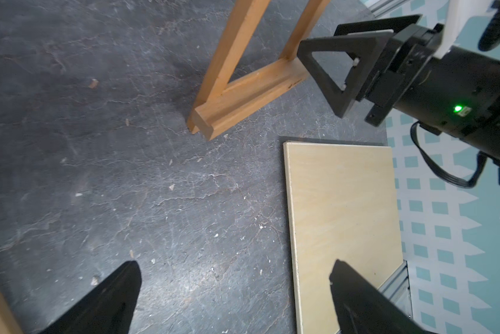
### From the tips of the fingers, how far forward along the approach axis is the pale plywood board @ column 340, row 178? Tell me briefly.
Looks like 10.5 inches.

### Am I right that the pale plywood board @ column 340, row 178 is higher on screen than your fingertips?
Yes.

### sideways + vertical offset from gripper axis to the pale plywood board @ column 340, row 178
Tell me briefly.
The gripper should go 8.1 inches right and 4.5 inches down.

